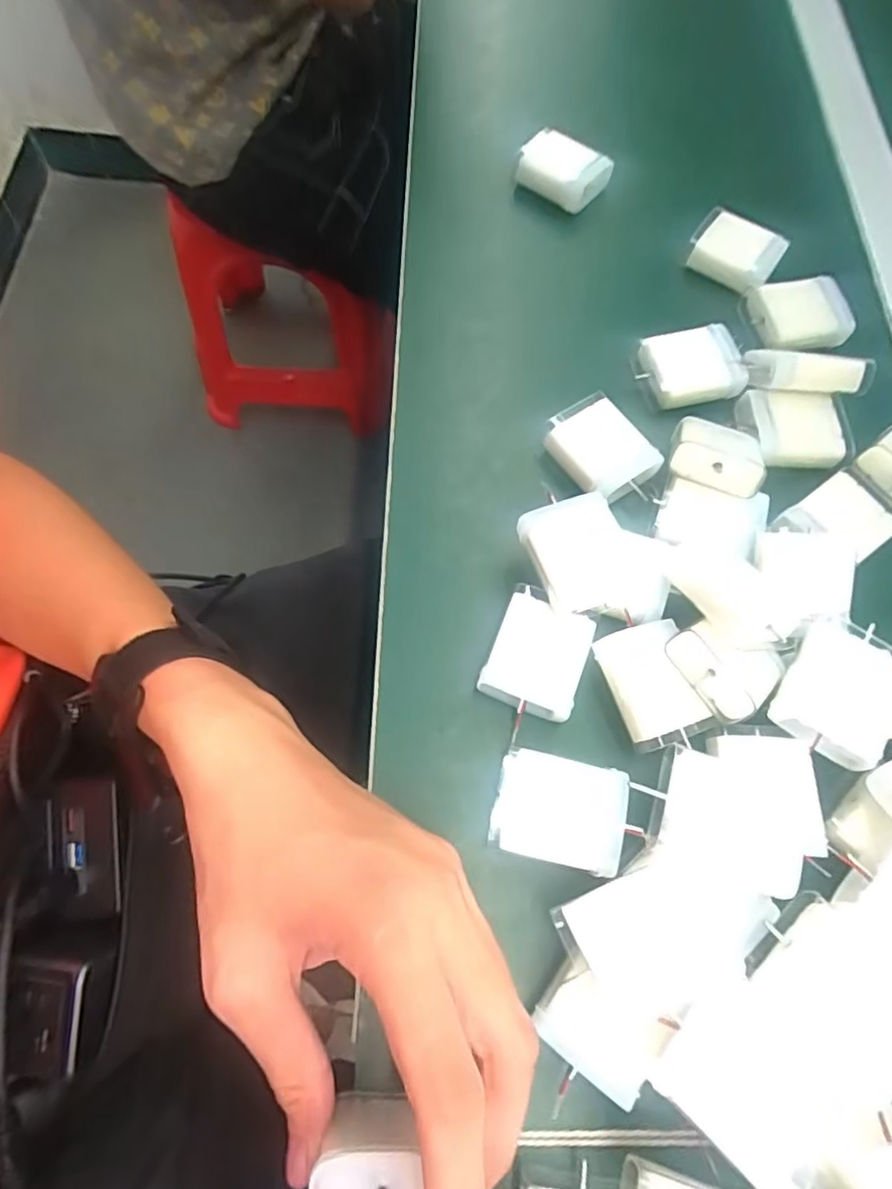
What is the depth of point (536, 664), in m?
0.272
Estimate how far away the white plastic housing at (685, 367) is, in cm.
34.0
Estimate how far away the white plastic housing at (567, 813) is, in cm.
25.7
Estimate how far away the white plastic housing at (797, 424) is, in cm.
32.7
